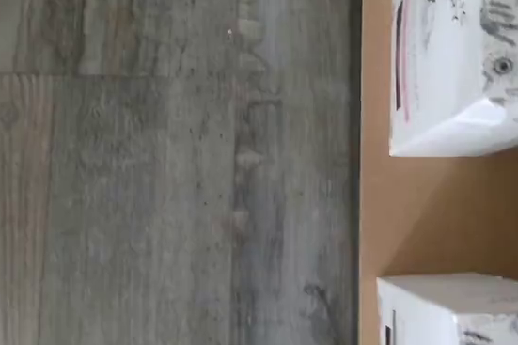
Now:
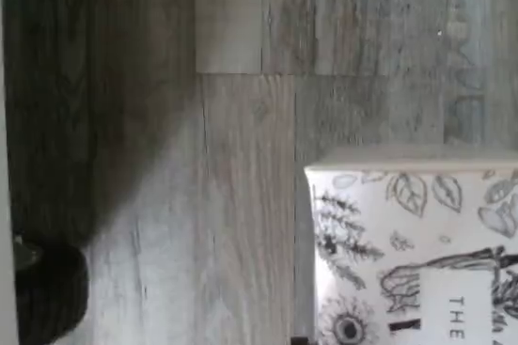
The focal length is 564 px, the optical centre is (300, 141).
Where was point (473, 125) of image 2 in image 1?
[269, 135]
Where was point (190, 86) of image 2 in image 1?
out of view
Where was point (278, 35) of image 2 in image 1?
[39, 29]
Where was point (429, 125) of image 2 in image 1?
[216, 134]
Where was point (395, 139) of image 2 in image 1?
[175, 151]
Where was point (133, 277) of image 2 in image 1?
out of view
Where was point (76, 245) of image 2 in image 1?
out of view
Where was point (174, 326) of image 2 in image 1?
out of view
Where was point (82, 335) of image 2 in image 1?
out of view
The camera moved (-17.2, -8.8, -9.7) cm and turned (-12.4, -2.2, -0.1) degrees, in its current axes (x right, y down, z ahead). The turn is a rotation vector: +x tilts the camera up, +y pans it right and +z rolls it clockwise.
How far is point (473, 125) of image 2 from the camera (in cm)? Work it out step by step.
Same point in image 1: (269, 135)
Lens distortion: small
Corrected for the turn = (269, 135) rotated by (12.4, 2.2, 0.1) degrees = (290, 11)
Shift in x = 290 - 473 = -183 px
Pixels from centre = 290 - 300 = -10 px
Depth = (focal length × move right - pixels from centre × move ahead) / shift = (564 × (-17.2) - (-10) × (-9.7)) / (-183) = (-9700.8 - 97) / (-183) = -9797.8 / (-183) = 53.5 cm
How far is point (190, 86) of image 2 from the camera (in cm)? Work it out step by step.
Same point in image 1: out of view, so can't triangulate
Estimated depth ≈ 53.8 cm
